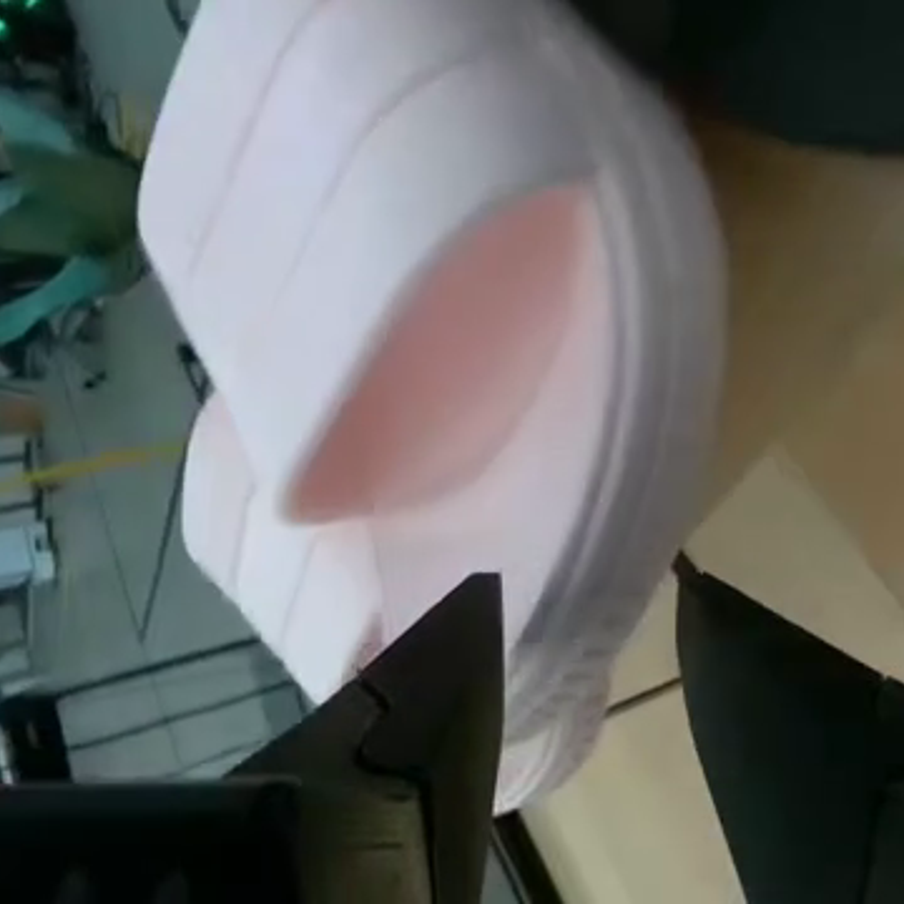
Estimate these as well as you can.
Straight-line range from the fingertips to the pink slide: 7.8 centimeters.
